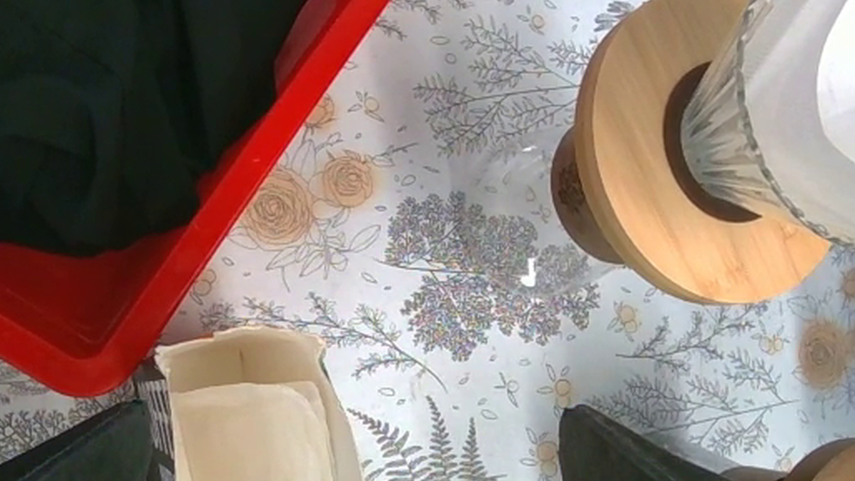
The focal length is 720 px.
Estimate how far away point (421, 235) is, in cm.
38.0
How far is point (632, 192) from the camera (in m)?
0.249
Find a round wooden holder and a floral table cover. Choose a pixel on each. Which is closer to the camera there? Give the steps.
Round wooden holder: pixel (722, 257), depth: about 25.9 cm
Floral table cover: pixel (752, 381), depth: about 44.3 cm
Depths: 25.9 < 44.3
Closer to the camera: round wooden holder
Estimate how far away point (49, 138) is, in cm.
26.2
